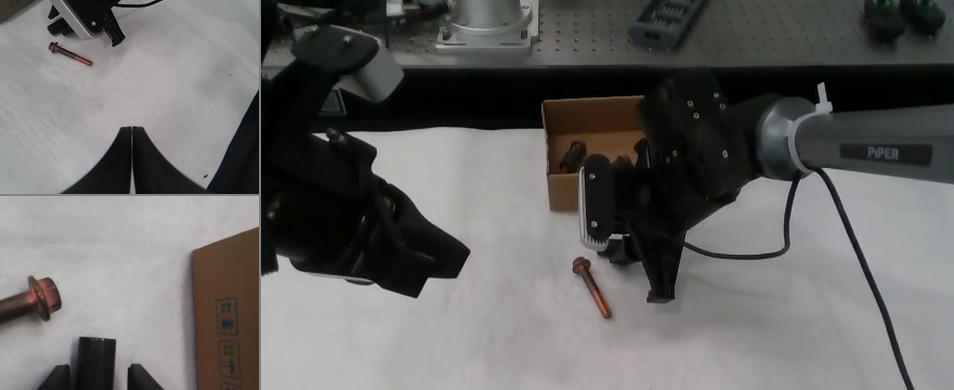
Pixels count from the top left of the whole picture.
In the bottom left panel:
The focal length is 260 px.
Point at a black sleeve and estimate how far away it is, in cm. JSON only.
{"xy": [94, 376], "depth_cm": 11.8}
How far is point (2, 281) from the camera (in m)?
0.116
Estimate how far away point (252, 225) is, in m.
0.198
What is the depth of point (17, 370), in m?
0.116
